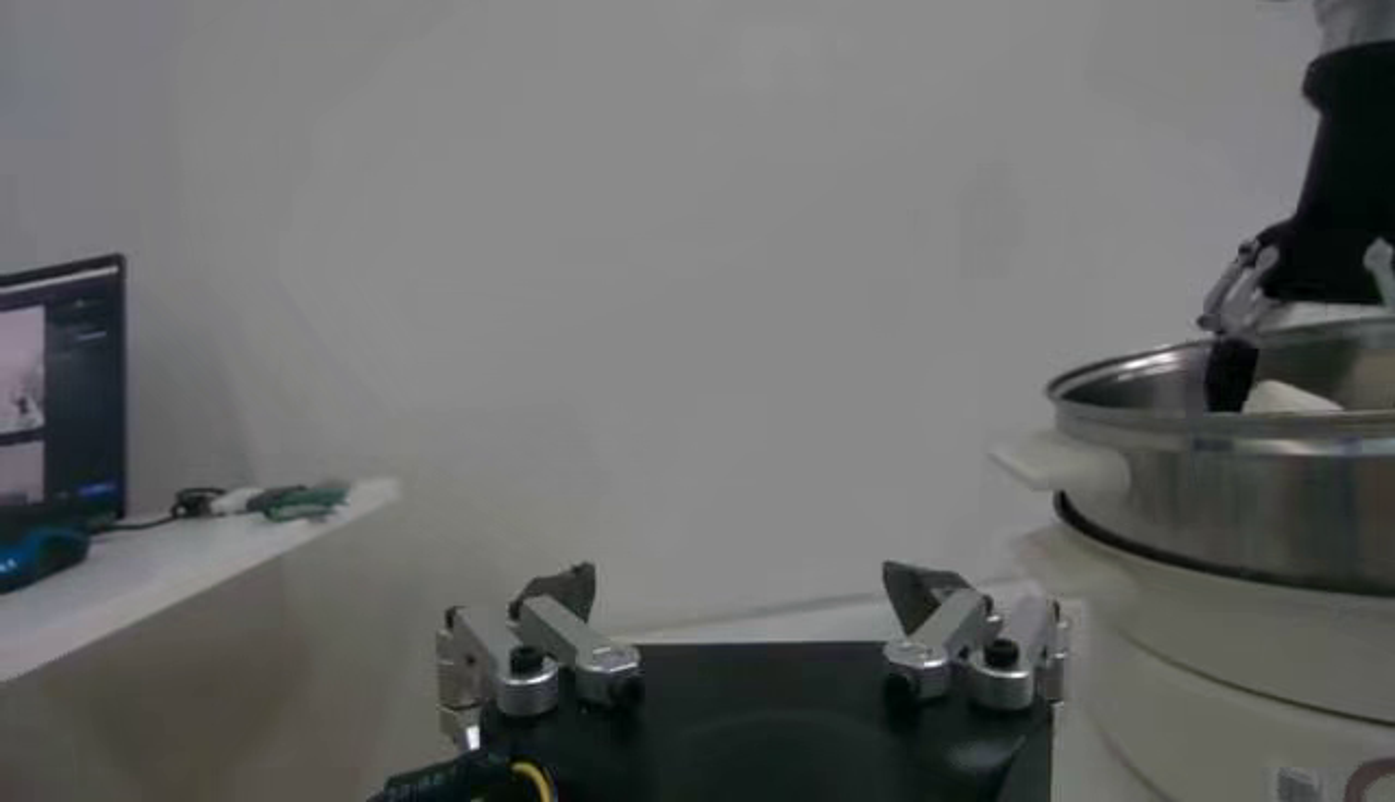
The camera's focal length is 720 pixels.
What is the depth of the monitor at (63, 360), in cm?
67.4
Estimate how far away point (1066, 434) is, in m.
0.389
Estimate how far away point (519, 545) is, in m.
0.744
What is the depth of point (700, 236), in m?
0.684
